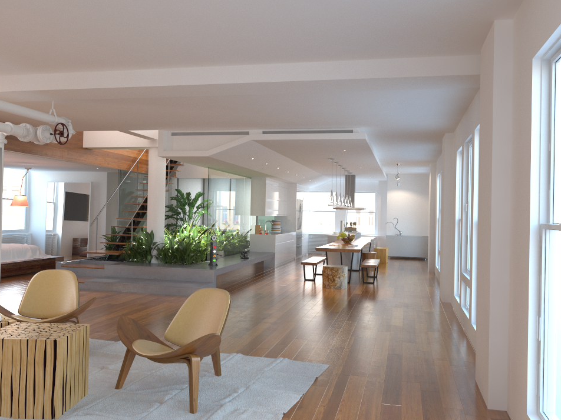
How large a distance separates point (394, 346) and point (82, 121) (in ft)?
18.6

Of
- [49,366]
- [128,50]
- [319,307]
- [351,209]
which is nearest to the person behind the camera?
[49,366]

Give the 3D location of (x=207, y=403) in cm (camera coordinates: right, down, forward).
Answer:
(-51, 137, 371)

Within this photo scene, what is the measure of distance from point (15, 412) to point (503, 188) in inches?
143

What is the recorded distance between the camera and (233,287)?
31.2ft

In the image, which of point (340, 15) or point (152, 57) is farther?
point (152, 57)

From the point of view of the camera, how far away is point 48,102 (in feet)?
21.8

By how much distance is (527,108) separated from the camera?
3.22 metres

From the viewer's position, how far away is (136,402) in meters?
3.73

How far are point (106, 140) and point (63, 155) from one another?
865mm

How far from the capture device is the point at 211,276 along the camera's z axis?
8.97 meters

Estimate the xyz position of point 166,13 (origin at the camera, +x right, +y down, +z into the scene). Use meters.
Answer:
(-0.82, -1.42, 3.78)

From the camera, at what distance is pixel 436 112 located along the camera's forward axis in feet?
21.9

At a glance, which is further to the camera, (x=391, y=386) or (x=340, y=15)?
(x=391, y=386)

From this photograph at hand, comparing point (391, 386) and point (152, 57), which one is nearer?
point (391, 386)

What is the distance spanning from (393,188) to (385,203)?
2.35 feet

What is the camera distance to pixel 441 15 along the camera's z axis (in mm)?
3683

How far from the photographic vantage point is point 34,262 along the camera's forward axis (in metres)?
10.9

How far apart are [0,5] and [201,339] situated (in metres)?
2.74

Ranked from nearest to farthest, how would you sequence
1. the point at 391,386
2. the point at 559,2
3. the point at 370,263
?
the point at 559,2, the point at 391,386, the point at 370,263

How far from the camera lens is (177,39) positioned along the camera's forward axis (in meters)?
4.33

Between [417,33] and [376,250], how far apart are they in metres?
11.0

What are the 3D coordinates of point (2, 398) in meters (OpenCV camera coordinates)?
(-1.80, 1.22, 3.40)
